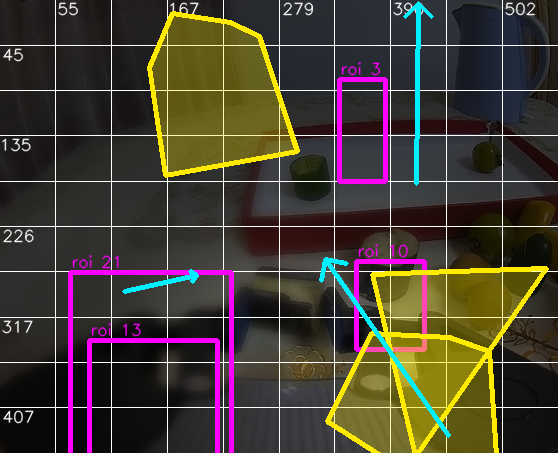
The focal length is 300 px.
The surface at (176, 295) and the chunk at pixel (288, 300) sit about 9.8 centimeters from each other.
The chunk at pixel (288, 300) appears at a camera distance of 13.3 centimeters.
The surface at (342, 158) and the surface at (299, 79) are 103.1 centimeters apart.
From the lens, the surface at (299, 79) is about 119.8 centimeters away.
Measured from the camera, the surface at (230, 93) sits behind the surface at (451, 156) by 99.9 centimeters.
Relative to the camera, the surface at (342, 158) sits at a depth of 32.9 centimeters.
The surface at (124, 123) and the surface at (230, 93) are 57.2 centimeters apart.
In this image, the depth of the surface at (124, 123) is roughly 90.7 centimeters.
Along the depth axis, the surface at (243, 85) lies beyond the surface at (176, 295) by 110.9 centimeters.
